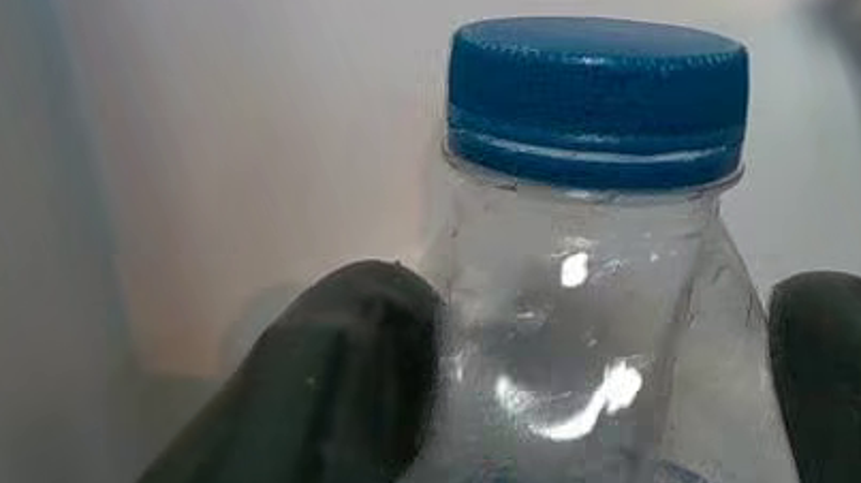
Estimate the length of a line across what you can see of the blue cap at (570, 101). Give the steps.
Real size ≈ 3.1 cm
Edges: (448, 95), (746, 111)
Apparent size = √((746 − 448)² + (111 − 95)²) = 298 px
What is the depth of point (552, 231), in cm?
9.2
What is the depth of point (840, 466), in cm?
7.9
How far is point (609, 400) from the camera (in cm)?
9.7
